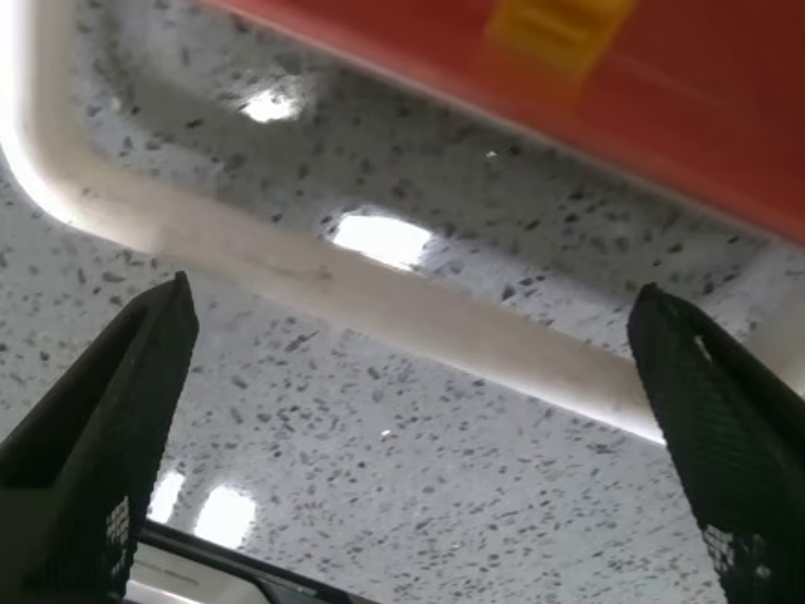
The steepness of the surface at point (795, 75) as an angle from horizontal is 5 deg.
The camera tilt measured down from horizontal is 58 deg.
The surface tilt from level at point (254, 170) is 0 deg.
